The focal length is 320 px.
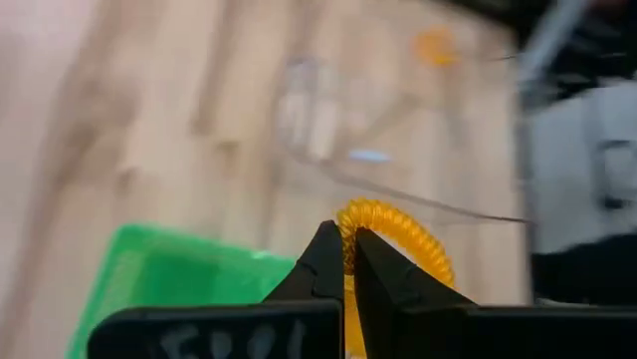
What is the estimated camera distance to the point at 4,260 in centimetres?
22.5

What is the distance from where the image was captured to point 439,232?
0.36 metres

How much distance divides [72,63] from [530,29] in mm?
573

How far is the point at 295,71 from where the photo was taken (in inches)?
13.49

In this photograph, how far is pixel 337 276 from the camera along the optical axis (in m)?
0.07

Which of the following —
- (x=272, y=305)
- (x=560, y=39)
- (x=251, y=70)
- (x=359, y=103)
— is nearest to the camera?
(x=272, y=305)

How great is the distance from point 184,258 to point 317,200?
129 millimetres

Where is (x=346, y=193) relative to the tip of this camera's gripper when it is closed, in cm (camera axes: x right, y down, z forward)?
(1.6, -0.7, 22.2)

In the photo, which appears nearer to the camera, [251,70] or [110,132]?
[110,132]

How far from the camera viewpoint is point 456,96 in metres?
0.42

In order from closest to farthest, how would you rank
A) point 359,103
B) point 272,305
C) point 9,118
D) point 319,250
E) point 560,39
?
point 272,305 < point 319,250 < point 9,118 < point 359,103 < point 560,39

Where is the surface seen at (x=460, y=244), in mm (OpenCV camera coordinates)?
(160, 71, 369)

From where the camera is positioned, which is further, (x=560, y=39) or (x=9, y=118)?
(x=560, y=39)

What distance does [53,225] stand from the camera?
239mm

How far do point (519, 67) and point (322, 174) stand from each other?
36.3 centimetres

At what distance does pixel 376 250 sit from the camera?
0.09 m

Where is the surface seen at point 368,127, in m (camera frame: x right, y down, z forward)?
(0.053, -0.062, 0.360)

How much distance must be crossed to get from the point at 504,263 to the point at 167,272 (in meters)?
0.37

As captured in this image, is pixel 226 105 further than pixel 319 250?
Yes

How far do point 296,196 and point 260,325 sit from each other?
0.28 metres

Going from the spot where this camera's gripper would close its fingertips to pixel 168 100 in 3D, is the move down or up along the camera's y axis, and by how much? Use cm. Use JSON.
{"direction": "up", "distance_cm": 9.3}

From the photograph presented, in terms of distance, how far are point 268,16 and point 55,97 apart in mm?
212

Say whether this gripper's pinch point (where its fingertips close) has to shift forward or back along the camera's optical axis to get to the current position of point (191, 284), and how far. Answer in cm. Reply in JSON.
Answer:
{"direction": "forward", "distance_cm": 15.2}

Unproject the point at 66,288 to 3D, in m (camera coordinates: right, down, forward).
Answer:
(-0.187, 0.078, 0.233)

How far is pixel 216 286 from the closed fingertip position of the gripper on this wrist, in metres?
0.20

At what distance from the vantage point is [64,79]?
263 mm

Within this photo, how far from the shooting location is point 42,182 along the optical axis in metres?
0.24
